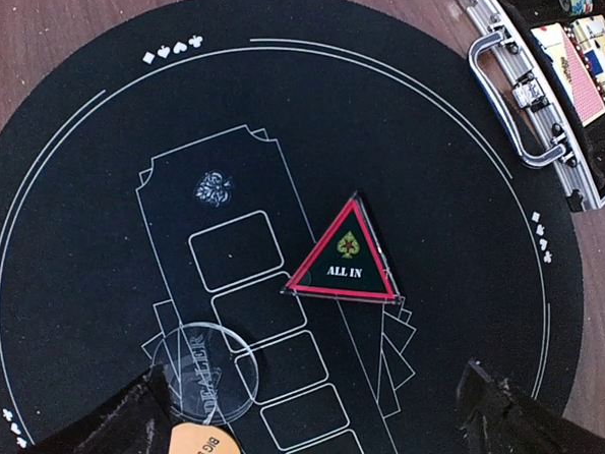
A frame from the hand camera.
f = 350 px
Quick sanity check: is the triangular marker near 346,266 closer than 20 centimeters to the end effector tips? Return JSON. Answer: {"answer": true}
